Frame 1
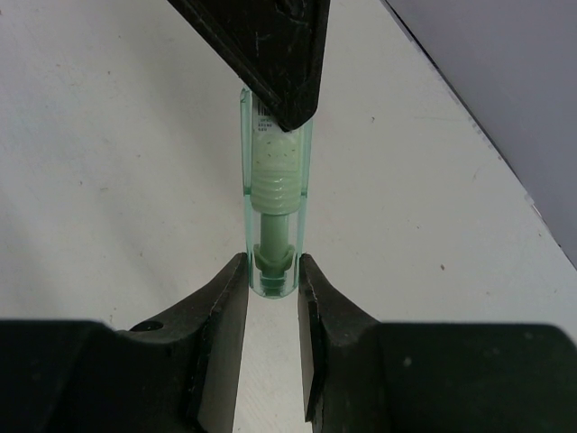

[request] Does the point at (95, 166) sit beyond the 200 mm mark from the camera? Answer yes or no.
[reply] yes
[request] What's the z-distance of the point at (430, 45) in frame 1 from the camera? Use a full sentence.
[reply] The z-distance from the camera to the point at (430, 45) in frame 1 is 579 mm.
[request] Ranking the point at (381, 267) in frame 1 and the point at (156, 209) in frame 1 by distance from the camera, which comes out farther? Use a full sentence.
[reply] Between the point at (381, 267) in frame 1 and the point at (156, 209) in frame 1, the object deeper in the scene is the point at (381, 267) in frame 1.
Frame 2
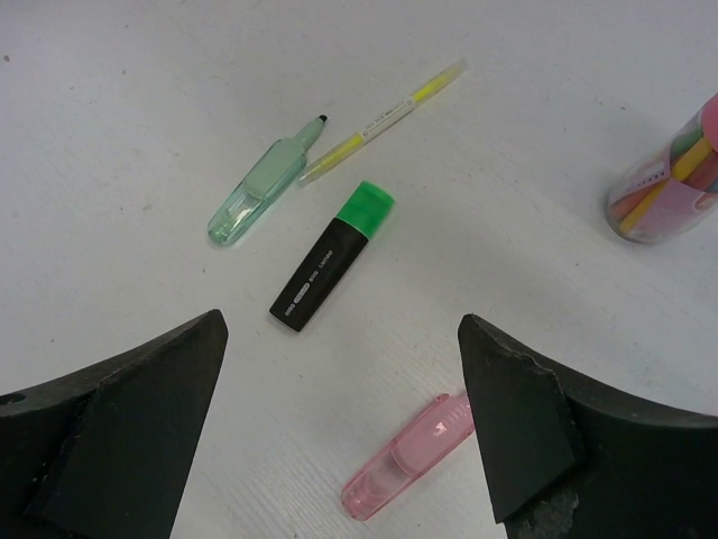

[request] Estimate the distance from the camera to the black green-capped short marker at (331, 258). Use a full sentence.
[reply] From the viewpoint of this photo, the black green-capped short marker at (331, 258) is 273 mm away.
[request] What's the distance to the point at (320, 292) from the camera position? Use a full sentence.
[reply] Looking through the camera, the point at (320, 292) is about 270 mm away.
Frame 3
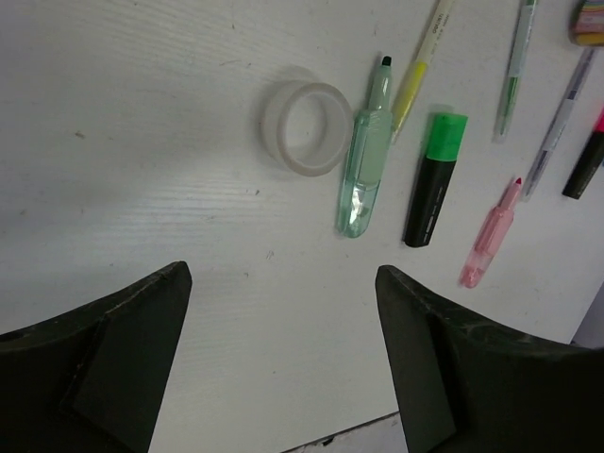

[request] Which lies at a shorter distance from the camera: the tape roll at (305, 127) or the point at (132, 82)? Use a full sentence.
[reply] Of the tape roll at (305, 127) and the point at (132, 82), the lower depth value goes to the point at (132, 82).
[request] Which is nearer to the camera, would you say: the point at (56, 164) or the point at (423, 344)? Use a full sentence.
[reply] Between the point at (56, 164) and the point at (423, 344), the one more in the foreground is the point at (423, 344).
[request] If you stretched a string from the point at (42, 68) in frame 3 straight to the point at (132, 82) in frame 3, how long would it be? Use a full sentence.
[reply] Between the point at (42, 68) in frame 3 and the point at (132, 82) in frame 3, the distance is 34 mm.
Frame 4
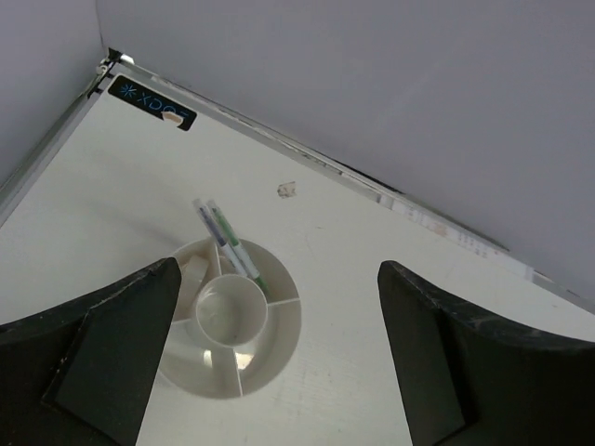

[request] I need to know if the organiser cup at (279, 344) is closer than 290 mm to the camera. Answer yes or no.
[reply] no
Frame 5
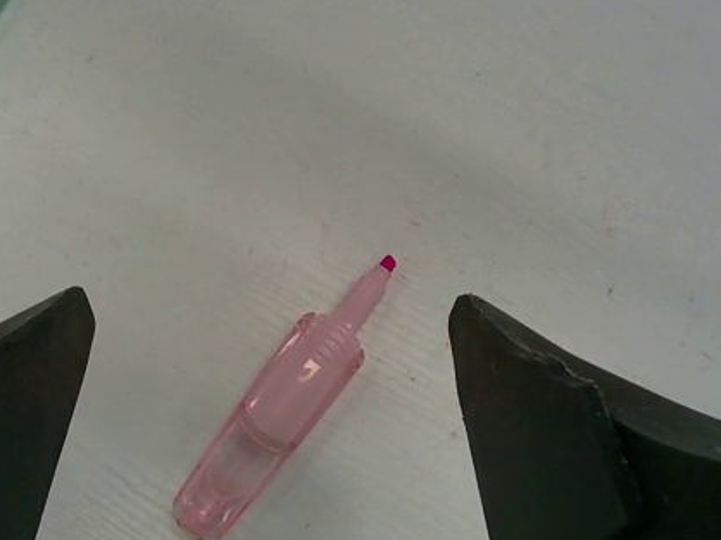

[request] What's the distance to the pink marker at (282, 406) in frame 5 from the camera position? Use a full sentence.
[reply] The pink marker at (282, 406) in frame 5 lies at roughly 227 mm from the camera.
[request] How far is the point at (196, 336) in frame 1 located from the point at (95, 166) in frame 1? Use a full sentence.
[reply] The distance of the point at (196, 336) in frame 1 from the point at (95, 166) in frame 1 is about 302 mm.
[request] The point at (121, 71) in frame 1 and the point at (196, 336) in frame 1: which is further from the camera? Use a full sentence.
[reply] Of the two, the point at (121, 71) in frame 1 and the point at (196, 336) in frame 1, the farther is the point at (121, 71) in frame 1.
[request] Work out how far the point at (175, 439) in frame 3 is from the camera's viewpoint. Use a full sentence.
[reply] The distance from the camera to the point at (175, 439) in frame 3 comes out to 265 mm.
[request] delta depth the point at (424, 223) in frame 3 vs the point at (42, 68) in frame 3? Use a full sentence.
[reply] Seen from the camera, the point at (424, 223) in frame 3 lies further off than the point at (42, 68) in frame 3 by about 142 mm.
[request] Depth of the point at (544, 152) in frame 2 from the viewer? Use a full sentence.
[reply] The camera sees the point at (544, 152) in frame 2 at a depth of 302 mm.
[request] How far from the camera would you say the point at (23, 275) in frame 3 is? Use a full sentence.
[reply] Looking through the camera, the point at (23, 275) in frame 3 is about 174 mm away.
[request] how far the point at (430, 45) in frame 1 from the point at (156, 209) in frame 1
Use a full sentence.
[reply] Taking depth into account, the point at (430, 45) in frame 1 and the point at (156, 209) in frame 1 are 521 mm apart.
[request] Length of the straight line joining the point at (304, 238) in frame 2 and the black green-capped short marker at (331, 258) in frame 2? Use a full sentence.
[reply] The straight-line distance between the point at (304, 238) in frame 2 and the black green-capped short marker at (331, 258) in frame 2 is 32 mm.
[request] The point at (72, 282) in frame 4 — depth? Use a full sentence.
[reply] Seen from the camera, the point at (72, 282) in frame 4 lies at a depth of 380 mm.
